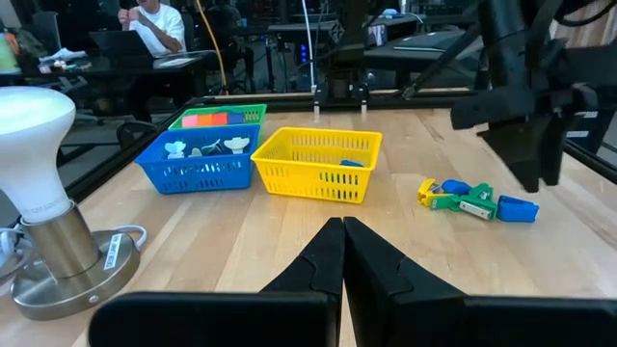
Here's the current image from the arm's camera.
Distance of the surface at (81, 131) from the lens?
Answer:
Close to 352.8 centimeters.
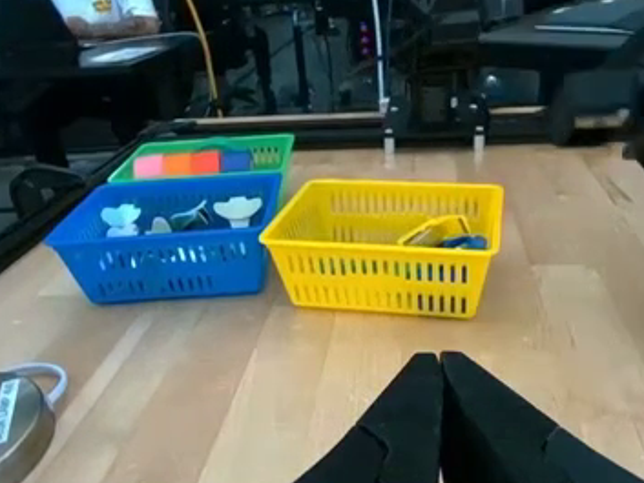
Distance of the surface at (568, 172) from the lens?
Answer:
Close to 59.9 centimeters.
